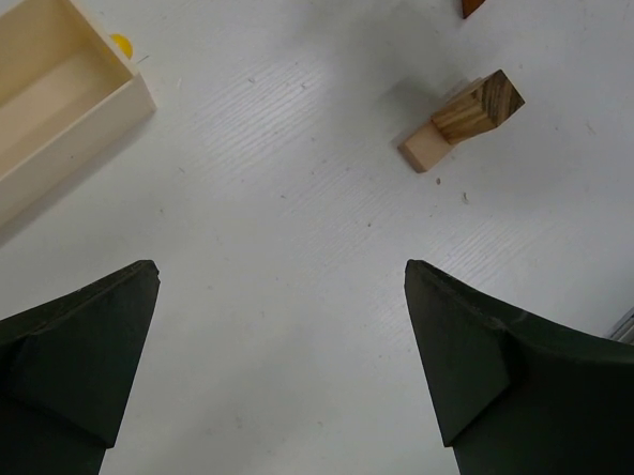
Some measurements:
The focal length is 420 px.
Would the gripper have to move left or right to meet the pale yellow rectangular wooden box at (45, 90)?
Left.
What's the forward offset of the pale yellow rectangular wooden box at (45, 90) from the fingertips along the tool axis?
7.3 inches.
